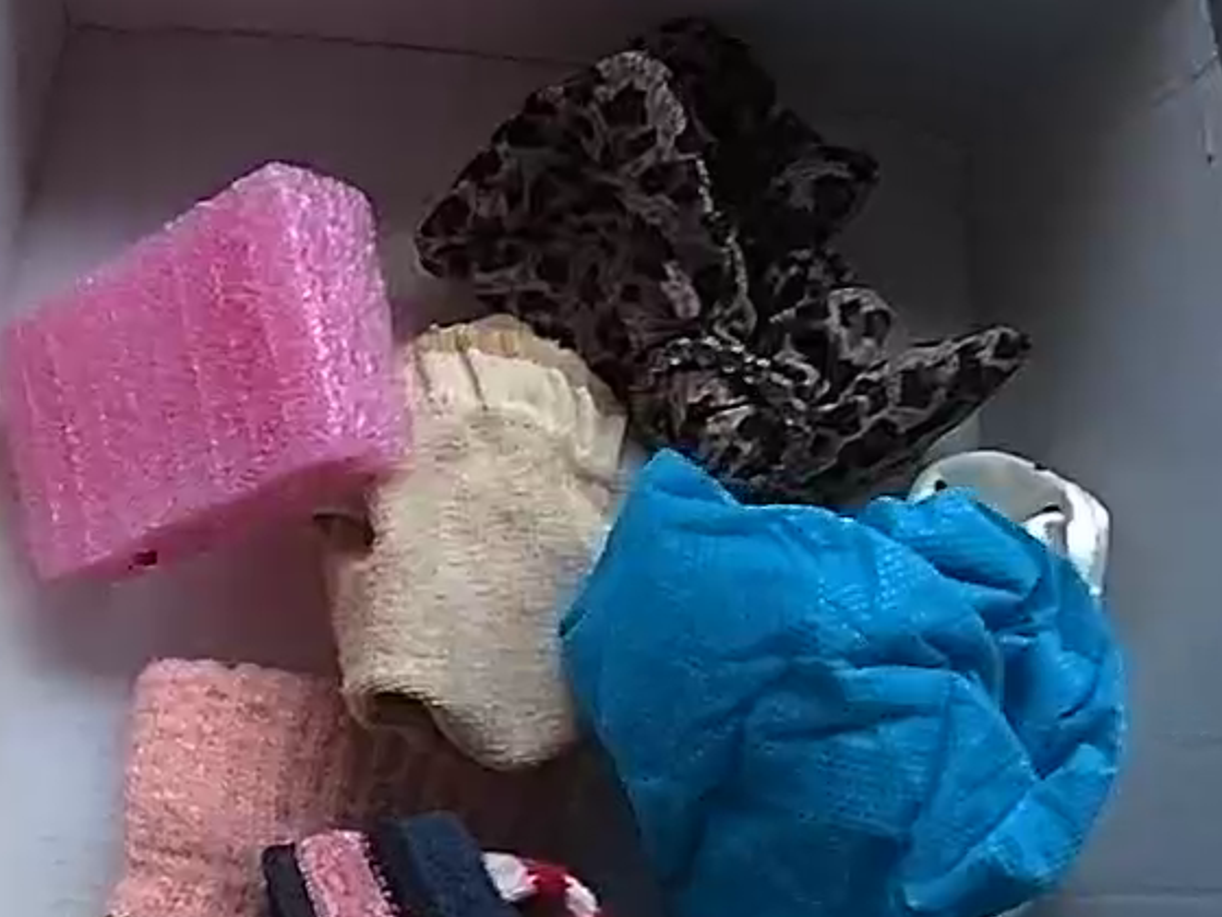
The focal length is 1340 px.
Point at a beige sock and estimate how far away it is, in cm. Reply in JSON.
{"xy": [476, 555], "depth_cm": 19.8}
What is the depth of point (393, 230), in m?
0.251
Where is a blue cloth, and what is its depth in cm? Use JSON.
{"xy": [847, 839], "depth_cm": 16.5}
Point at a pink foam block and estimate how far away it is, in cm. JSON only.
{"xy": [193, 389], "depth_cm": 19.1}
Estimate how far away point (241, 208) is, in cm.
18.5
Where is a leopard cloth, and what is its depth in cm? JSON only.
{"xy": [712, 223], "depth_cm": 21.4}
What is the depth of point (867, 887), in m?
0.167
